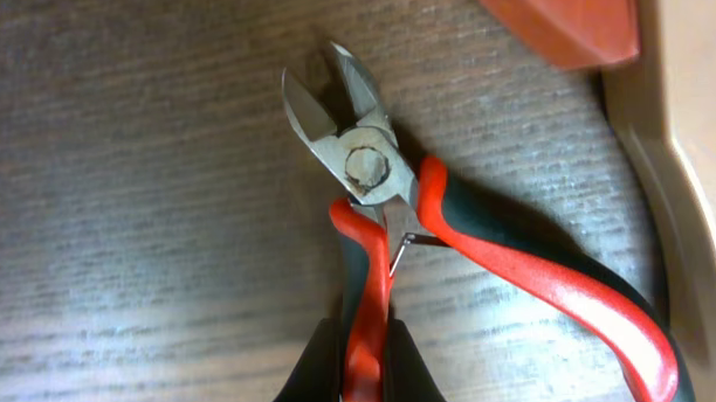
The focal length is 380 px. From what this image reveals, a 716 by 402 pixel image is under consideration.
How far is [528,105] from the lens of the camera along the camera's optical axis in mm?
77

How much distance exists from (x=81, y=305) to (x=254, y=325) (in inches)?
1.74

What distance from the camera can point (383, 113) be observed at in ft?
0.238

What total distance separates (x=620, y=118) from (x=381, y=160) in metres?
0.046

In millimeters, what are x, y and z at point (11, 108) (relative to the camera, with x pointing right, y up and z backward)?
(-71, 19, -77)

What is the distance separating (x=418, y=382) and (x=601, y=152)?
0.200 ft

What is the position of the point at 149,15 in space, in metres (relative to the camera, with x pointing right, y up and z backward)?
(-0.039, 0.035, -0.070)

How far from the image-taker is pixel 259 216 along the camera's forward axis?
0.283 feet

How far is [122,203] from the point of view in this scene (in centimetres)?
8.5

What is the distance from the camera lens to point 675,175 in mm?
67

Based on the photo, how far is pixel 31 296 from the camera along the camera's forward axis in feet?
0.312

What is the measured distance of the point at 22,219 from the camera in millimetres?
87

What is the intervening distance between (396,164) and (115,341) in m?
0.090

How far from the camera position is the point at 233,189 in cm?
8.4

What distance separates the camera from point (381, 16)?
0.070 meters

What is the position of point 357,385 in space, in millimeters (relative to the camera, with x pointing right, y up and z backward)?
(0, -40, -83)

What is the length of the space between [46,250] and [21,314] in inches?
0.90

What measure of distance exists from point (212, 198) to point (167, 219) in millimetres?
12
